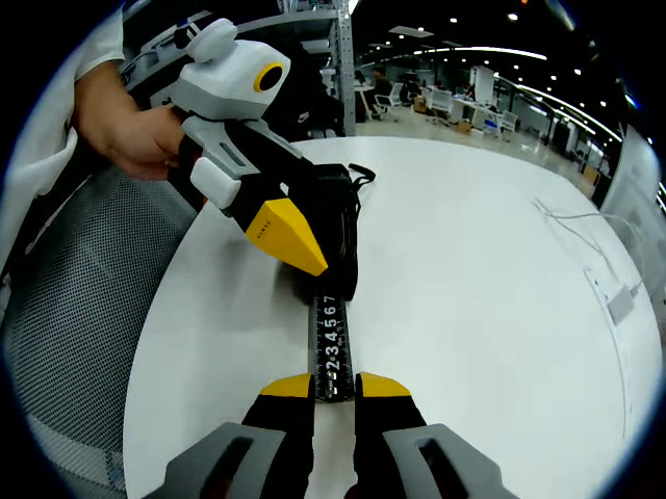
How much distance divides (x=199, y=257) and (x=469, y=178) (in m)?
0.442

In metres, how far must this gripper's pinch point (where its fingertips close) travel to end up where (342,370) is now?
0.011

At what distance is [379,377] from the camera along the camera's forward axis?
0.308 ft

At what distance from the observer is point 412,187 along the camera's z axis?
296 millimetres

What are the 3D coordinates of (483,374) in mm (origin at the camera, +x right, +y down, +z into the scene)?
(107, 80, 119)

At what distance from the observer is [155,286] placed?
0.216m

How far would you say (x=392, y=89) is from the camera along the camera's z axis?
3262mm

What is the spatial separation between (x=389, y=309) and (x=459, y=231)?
0.455 feet

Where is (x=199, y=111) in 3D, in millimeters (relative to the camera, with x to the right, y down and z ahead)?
(-87, -97, 95)

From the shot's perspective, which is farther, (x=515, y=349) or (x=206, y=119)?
(x=515, y=349)

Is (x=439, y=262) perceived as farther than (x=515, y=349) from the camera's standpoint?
Yes

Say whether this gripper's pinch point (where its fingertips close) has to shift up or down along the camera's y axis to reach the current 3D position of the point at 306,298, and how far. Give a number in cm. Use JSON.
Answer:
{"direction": "up", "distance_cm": 3.2}

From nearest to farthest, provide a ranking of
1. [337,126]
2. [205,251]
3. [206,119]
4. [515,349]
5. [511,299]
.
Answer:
[206,119] < [515,349] < [511,299] < [205,251] < [337,126]

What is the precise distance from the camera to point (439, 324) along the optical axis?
0.154 m

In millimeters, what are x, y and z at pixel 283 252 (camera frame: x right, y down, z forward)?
(-30, -7, 126)

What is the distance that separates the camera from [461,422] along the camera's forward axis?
9.9 cm

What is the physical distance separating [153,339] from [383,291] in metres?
0.227

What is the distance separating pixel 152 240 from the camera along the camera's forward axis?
223 millimetres

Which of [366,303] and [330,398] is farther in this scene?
[366,303]

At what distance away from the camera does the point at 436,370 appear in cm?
13.0

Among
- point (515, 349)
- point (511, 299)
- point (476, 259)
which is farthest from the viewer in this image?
point (476, 259)

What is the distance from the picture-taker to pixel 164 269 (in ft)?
0.773

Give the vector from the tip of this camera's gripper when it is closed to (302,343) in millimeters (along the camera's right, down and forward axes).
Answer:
(-29, -3, 29)

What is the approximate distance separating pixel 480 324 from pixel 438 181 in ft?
0.818

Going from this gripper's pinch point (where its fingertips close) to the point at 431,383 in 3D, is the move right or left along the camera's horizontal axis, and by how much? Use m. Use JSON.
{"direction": "right", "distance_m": 0.061}

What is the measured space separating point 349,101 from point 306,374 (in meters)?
1.111

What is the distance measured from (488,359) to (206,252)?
0.995 ft
